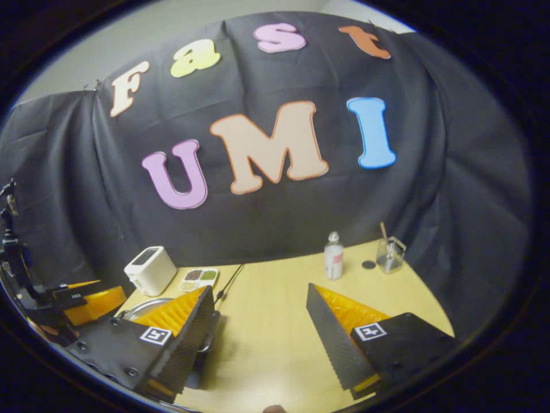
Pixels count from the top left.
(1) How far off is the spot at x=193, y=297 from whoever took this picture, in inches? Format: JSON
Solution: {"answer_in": 4.5}
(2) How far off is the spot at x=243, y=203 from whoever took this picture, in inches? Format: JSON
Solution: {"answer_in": 26.2}
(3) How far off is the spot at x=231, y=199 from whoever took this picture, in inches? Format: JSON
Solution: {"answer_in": 25.9}
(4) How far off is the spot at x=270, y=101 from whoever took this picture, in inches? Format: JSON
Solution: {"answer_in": 21.0}
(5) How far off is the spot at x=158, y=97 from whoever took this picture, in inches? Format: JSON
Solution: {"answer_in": 19.3}
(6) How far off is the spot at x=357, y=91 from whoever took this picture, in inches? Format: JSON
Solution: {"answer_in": 20.2}
